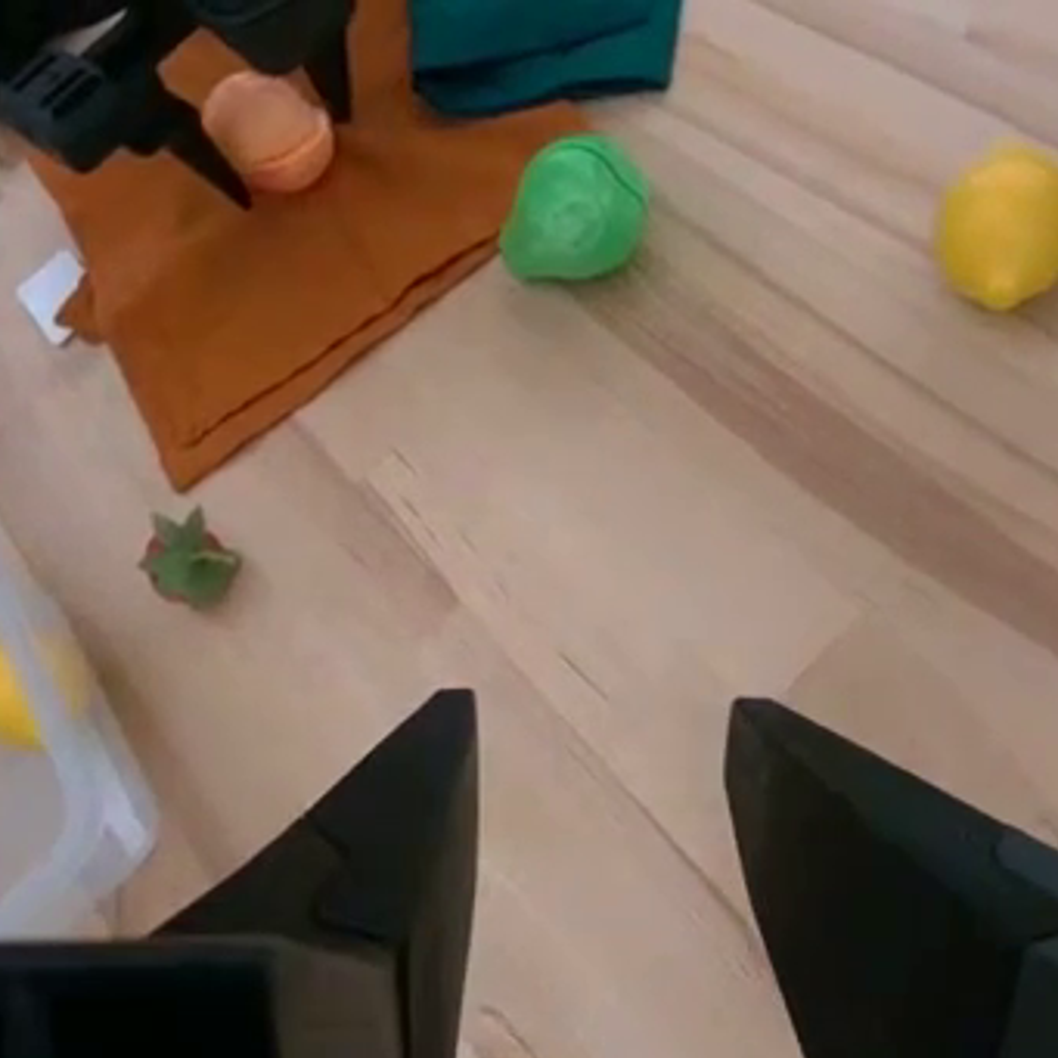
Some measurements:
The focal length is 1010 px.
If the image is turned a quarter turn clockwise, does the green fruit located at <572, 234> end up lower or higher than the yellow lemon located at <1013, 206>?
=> higher
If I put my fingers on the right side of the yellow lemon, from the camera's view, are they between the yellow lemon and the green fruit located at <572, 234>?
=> no
